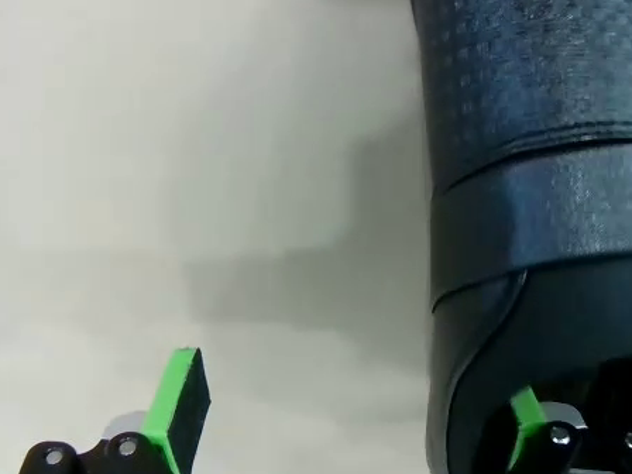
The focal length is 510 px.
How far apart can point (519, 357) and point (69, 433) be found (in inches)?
9.38

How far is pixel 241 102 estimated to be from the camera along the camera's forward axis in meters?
0.162

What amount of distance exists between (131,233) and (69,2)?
88mm

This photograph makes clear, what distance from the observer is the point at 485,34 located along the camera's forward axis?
0.102 metres

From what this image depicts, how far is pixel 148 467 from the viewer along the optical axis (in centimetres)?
8.8

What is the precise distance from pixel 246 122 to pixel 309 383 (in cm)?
11.1

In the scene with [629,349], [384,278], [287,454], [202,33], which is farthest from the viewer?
[287,454]

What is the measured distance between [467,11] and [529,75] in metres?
0.023

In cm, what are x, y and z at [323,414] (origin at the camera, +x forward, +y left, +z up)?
(21.6, -0.3, -7.8)

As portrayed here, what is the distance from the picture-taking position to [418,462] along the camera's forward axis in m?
0.229

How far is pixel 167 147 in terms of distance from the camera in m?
0.170

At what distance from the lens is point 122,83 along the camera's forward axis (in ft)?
0.528

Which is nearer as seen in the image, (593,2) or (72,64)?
(593,2)

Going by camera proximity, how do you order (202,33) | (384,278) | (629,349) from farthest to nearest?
(384,278) > (202,33) > (629,349)

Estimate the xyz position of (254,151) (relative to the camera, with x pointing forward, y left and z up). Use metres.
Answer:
(0.169, 0.021, 0.029)

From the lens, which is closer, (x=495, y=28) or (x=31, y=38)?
(x=495, y=28)

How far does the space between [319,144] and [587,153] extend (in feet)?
0.316

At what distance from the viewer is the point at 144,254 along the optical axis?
7.38 inches

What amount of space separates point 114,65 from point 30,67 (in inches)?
1.41

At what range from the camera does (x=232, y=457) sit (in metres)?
0.233

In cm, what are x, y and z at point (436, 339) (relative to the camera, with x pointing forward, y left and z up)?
(11.6, -2.8, -2.4)

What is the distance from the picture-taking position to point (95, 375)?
0.216 metres

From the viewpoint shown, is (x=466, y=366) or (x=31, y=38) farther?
(x=31, y=38)
